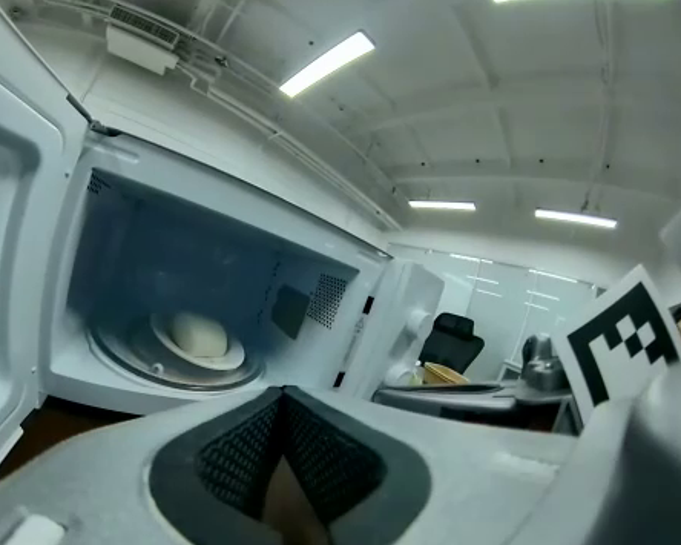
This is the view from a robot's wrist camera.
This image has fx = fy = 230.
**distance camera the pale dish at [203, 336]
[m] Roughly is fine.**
0.24 m.

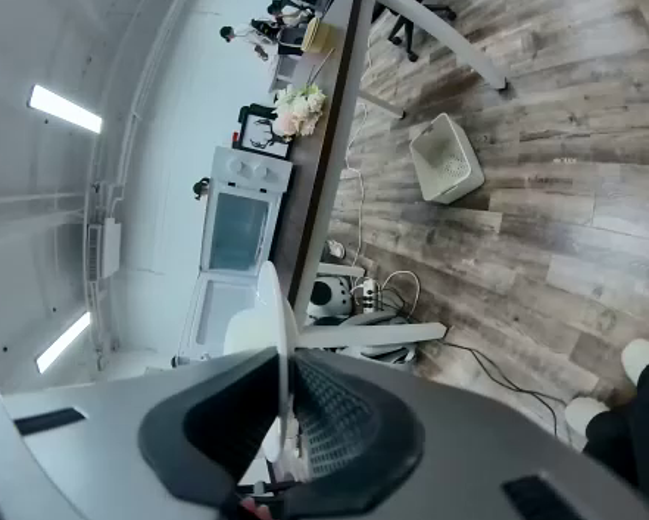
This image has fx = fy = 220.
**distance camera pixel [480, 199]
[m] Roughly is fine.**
0.86 m.

